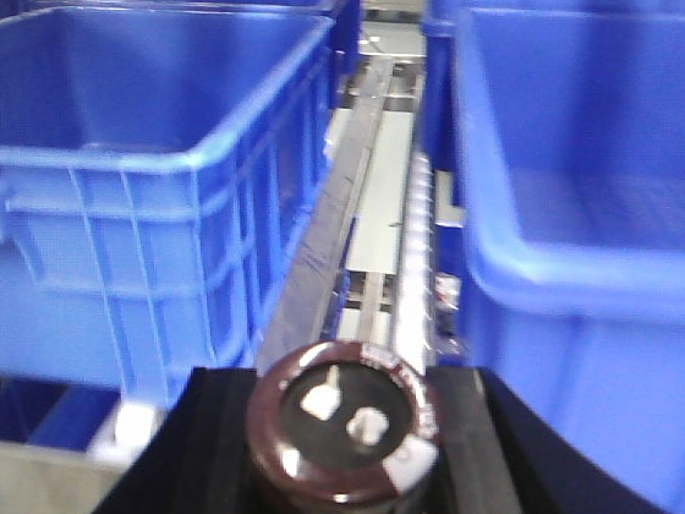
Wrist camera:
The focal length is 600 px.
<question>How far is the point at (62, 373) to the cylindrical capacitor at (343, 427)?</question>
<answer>Approx. 35.0 cm.</answer>
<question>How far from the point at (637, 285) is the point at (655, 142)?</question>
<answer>Approx. 49.9 cm.</answer>
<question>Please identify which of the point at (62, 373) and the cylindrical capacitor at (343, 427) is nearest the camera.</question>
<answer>The cylindrical capacitor at (343, 427).</answer>
